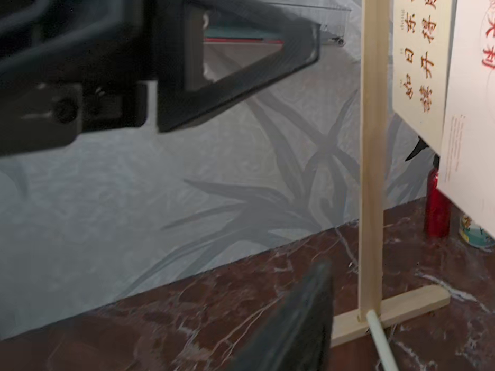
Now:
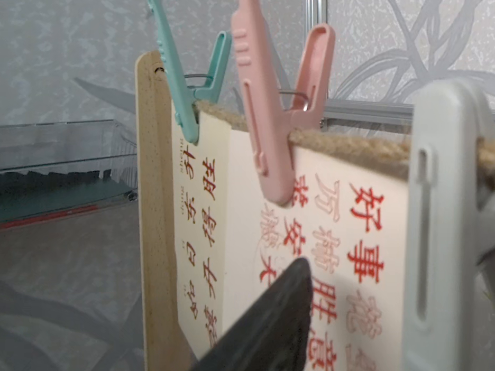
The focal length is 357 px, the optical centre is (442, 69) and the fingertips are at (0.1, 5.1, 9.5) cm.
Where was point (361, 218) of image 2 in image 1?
out of view
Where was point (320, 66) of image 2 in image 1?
out of view
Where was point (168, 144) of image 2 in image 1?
out of view
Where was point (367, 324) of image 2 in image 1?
out of view
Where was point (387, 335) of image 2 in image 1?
out of view
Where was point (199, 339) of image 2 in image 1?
[413, 111]
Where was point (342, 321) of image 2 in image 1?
out of view
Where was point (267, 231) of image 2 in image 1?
out of view
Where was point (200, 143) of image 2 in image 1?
out of view
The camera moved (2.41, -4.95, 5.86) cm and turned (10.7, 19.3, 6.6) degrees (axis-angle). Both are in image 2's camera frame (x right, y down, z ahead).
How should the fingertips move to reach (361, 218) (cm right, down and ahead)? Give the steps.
Match in image 1: out of view, so can't triangulate
Depth by eye: about 9.7 cm
Right of the camera: about -2.2 cm
Down from the camera: about 3.8 cm
From the fingertips = (right, down, depth) - fingertips = (-2.2, 3.8, 9.7) - (0.1, 5.1, 9.5) = (-2.3, -1.3, 0.2) cm
Between the fingers? maybe
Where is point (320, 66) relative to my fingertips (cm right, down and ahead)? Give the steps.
Match in image 1: out of view, so can't triangulate
Depth by eye: about 13.4 cm
Right of the camera = (x - centre x) * depth / focal length = (320 - 442) * 13.4 / 357 = -4.6 cm
Down from the camera = (y - centre y) * depth / focal length = (66 - 69) * 13.4 / 357 = -0.1 cm
From the fingertips = (right, down, depth) - fingertips = (-4.6, -0.1, 13.4) - (0.1, 5.1, 9.5) = (-4.7, -5.2, 3.9) cm
Between the fingers? no
